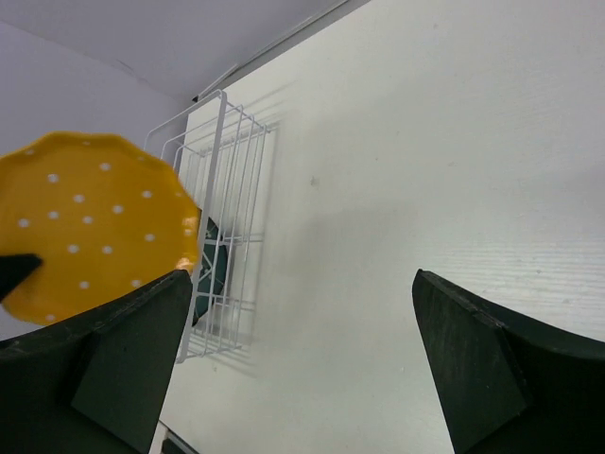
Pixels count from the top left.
[request] Would you say the dish rack @ (215,158) is left or right of the gripper?
A) left
B) right
[reply] A)
[request] Would you say the yellow plate @ (91,203) is left or right of the gripper?
A) left
B) right
[reply] A)
[request] After a 4 in push forward along its pointing axis, is the end effector still shy of the yellow plate @ (91,203)?
A) No
B) Yes
[reply] B)
